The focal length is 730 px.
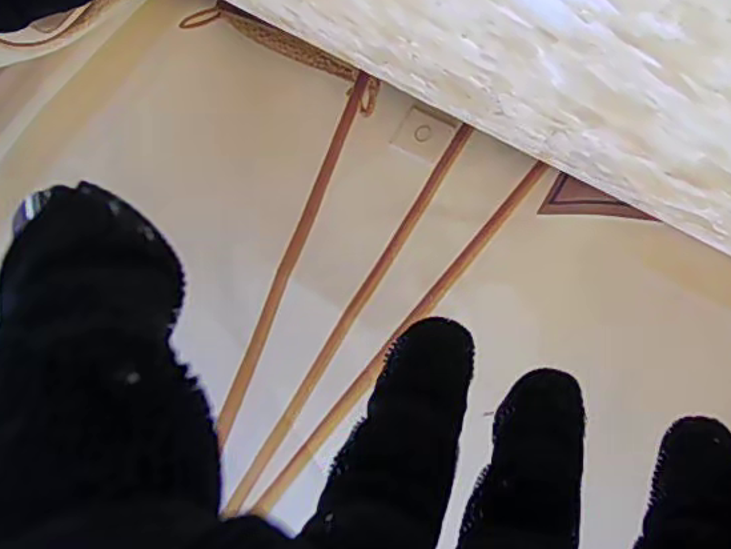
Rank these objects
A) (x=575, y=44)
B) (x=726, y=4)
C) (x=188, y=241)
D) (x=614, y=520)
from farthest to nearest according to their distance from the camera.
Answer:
(x=188, y=241) → (x=614, y=520) → (x=575, y=44) → (x=726, y=4)

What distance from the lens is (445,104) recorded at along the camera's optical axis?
54.5 cm

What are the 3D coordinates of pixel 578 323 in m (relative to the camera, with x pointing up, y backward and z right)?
(-0.036, -0.534, 0.162)

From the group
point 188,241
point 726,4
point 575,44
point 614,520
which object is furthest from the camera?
point 188,241

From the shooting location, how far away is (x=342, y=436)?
57.2 cm

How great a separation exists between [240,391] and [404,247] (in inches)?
6.81

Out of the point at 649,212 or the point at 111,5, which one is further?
the point at 111,5

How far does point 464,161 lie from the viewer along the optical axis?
58.9 centimetres

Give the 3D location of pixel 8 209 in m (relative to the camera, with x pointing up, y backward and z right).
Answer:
(0.054, -0.650, -0.293)

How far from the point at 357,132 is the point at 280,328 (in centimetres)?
17.7

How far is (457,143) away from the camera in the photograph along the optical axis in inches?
23.34

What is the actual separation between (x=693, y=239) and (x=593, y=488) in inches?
7.71

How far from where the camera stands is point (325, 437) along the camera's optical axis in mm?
575

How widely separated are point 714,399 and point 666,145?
0.23 metres

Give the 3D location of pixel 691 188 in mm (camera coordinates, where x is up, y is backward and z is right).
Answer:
(50, -397, 188)

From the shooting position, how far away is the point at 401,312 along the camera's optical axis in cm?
58.1

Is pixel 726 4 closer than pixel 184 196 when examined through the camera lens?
Yes

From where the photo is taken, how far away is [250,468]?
583mm

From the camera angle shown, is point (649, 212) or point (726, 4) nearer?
point (726, 4)

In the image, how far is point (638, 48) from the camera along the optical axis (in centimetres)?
27.2

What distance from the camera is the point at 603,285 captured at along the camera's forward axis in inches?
20.93

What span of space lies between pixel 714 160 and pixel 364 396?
0.33m

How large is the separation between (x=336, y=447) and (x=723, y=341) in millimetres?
301
